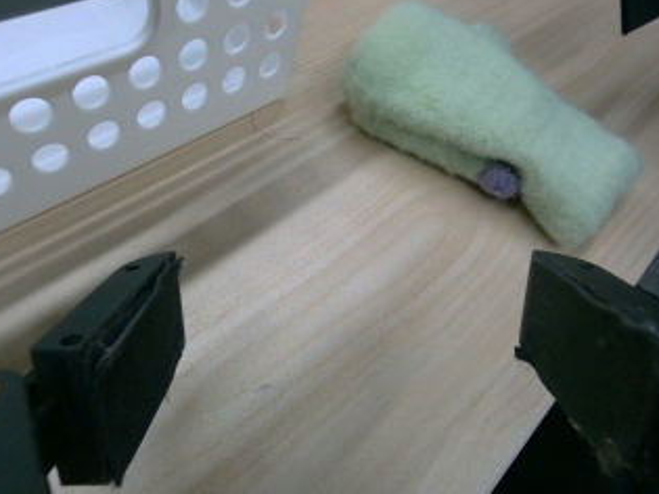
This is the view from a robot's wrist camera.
The camera is separated from the fleece by 0.16 m.
The estimated width of the fleece is 0.05 m.
In the real world, the longest dimension of the fleece is about 0.11 m.
